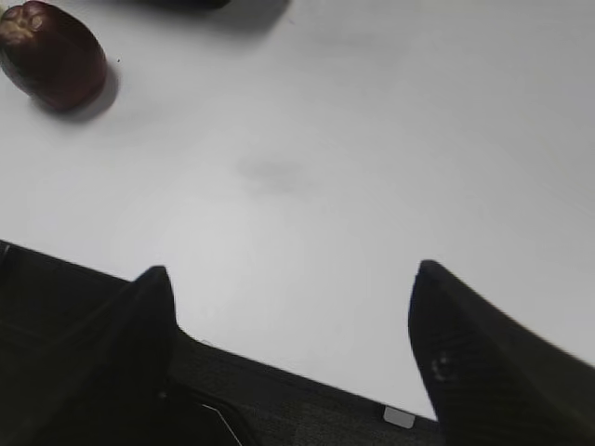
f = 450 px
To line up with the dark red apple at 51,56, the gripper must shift left.
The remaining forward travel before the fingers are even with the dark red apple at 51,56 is 26.4 cm.
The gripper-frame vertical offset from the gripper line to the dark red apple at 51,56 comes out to 3.3 cm up.
